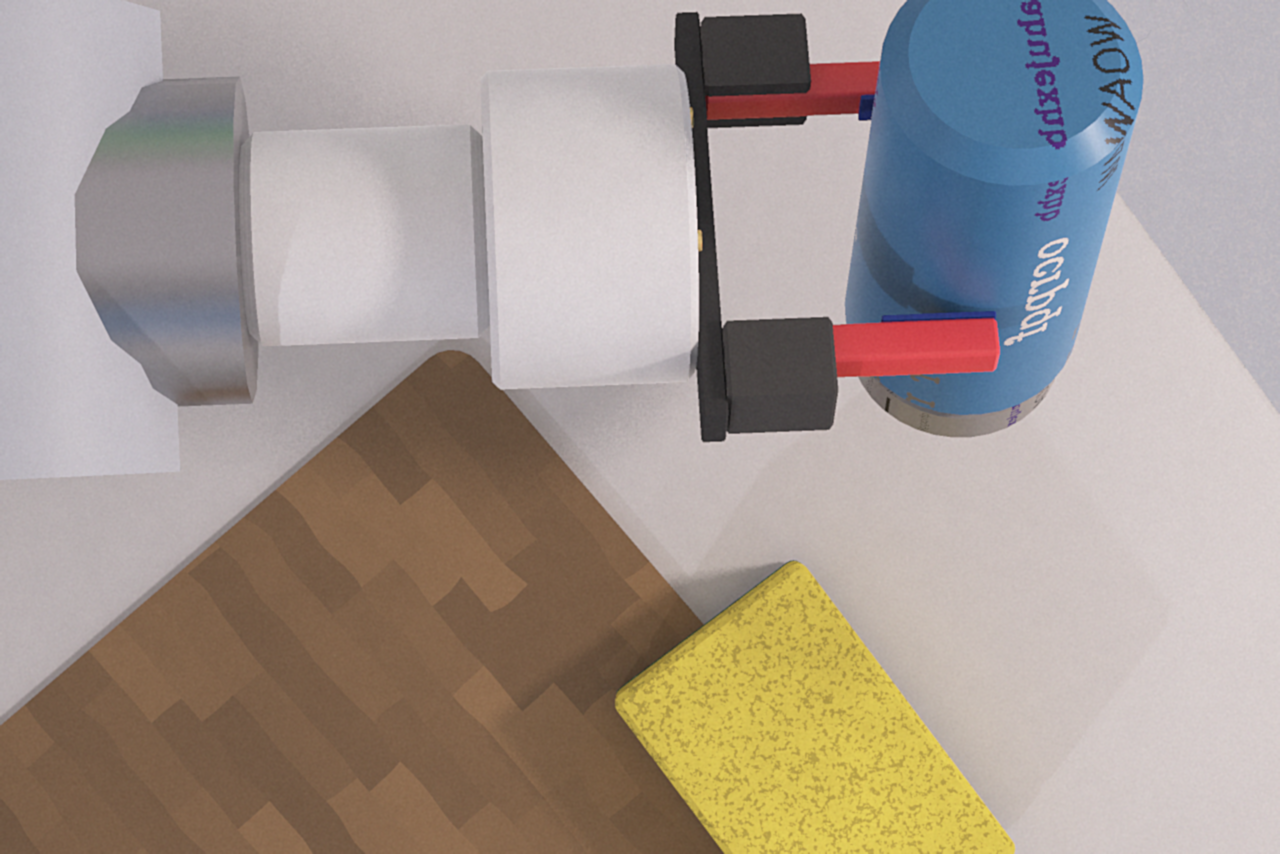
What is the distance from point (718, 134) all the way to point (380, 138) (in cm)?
19.7

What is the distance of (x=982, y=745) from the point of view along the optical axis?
104.6 centimetres

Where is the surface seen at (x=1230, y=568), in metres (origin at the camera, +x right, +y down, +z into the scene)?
(0.170, 0.041, 1.046)

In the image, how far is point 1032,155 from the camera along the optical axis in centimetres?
81.5

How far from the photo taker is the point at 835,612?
1.01m

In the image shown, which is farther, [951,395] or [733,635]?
[733,635]

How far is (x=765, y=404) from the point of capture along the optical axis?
85.8 centimetres

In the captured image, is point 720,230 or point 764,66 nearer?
point 764,66

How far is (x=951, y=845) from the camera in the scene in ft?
3.32

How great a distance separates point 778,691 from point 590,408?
0.10 meters

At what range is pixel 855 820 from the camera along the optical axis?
3.317ft

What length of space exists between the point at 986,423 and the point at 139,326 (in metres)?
0.22

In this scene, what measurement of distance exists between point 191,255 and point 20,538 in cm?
22.9

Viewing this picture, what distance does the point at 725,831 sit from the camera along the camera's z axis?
1.01 m

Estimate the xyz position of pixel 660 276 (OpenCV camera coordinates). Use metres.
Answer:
(0.005, -0.035, 0.849)

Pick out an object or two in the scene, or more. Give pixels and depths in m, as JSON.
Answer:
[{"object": "jar", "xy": [991, 190], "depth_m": 0.820}]

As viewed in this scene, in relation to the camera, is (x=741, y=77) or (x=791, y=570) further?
(x=791, y=570)

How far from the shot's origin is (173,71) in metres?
1.05
